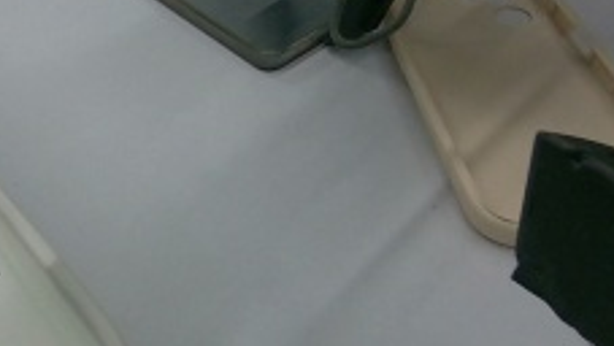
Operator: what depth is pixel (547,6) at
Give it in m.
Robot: 0.311 meters
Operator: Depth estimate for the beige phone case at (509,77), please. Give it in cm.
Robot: 27.9 centimeters
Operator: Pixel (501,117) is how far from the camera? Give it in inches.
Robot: 10.3 inches
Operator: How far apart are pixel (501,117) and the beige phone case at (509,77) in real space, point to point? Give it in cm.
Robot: 2.8 centimeters
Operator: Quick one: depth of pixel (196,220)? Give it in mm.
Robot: 224 millimeters
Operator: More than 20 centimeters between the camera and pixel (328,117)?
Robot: yes
